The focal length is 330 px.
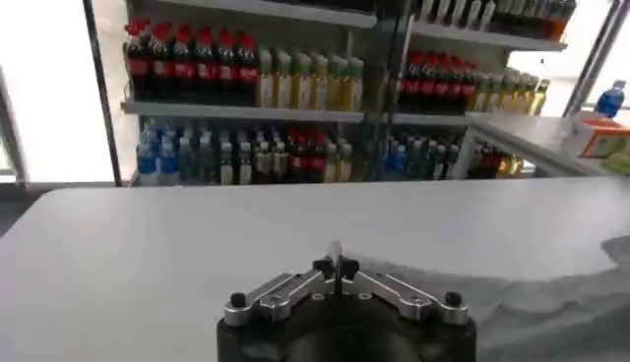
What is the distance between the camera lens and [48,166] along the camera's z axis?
172.6 centimetres

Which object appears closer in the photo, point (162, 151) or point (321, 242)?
point (321, 242)

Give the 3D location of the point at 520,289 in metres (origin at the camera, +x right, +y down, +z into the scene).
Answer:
(0.239, 0.122, 0.377)

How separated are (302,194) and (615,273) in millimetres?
445

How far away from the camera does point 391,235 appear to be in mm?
455

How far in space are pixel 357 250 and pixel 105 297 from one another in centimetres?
27.8

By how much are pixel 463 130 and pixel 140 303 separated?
176.1 cm

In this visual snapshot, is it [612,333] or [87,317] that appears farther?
[612,333]

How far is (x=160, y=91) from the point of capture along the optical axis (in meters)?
1.14

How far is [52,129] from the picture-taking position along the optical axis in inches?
65.06

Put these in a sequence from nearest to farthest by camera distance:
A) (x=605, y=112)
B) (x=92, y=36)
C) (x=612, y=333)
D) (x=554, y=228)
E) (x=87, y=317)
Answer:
(x=87, y=317) < (x=612, y=333) < (x=554, y=228) < (x=92, y=36) < (x=605, y=112)

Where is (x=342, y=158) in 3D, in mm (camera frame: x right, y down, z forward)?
(114, -115, 1419)

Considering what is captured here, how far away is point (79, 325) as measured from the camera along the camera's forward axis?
28.0 centimetres

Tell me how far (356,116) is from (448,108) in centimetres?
46.9

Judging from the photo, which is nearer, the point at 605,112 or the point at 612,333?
the point at 612,333

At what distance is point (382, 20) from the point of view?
118.8 cm

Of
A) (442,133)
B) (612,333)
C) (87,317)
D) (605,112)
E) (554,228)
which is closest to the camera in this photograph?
(87,317)

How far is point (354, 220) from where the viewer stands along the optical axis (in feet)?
1.57

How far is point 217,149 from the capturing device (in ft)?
4.21

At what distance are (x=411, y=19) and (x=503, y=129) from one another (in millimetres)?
508

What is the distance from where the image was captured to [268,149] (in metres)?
1.30

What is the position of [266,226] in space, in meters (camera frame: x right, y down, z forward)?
(-0.067, 0.056, 0.440)
